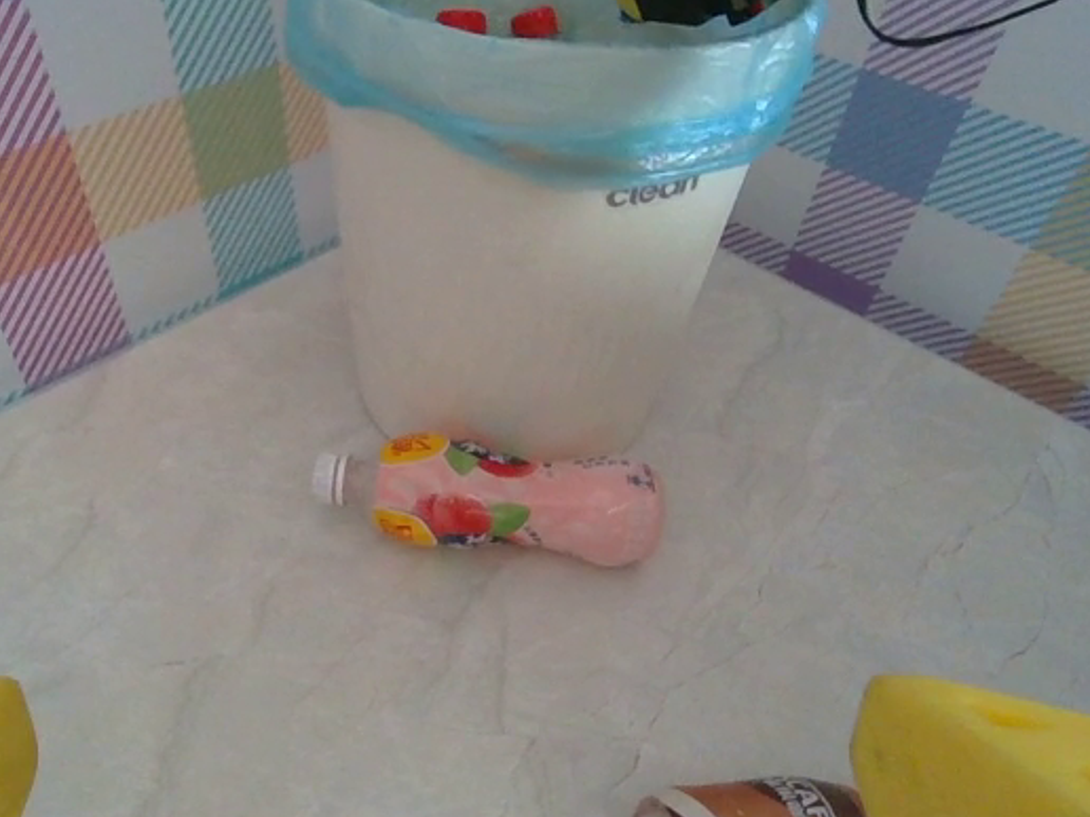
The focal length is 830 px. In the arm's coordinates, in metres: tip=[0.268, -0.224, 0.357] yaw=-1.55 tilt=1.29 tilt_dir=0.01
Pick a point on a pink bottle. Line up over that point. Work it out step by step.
Pink bottle: at (436, 490)
Spot straight below the gripper: below the image
Offset right in the image ≈ 0.008 m
Offset up in the image ≈ 0.279 m
Image right, in the arm's axes = (cos(yaw), sin(yaw)) = (cos(-1.55), sin(-1.55)) = (0.021, -1.000)
Image up, in the arm's axes = (-sin(yaw), cos(yaw)) = (1.000, 0.021)
Move = offset right · image right + offset up · image up = 0.008 · (0.021, -1.000) + 0.279 · (1.000, 0.021) = (0.279, -0.002) m
Target = tip + move = (0.268, -0.224) + (0.279, -0.002) = (0.547, -0.226) m
Length of the move = √(0.279² + (-0.002)²) = 0.279 m
Already lined up (within 0.02 m)? 0.279 ≥ 0.02, so no
